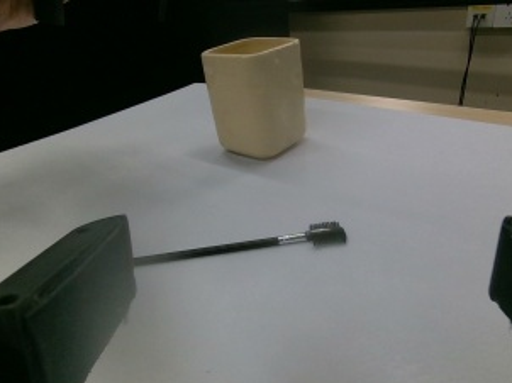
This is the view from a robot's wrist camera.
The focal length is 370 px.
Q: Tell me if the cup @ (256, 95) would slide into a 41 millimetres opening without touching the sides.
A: No.
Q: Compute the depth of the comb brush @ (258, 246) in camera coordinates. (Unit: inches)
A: 10.9 inches.
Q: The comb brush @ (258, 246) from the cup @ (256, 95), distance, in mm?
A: 157 millimetres.
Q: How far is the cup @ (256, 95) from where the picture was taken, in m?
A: 0.355 metres.
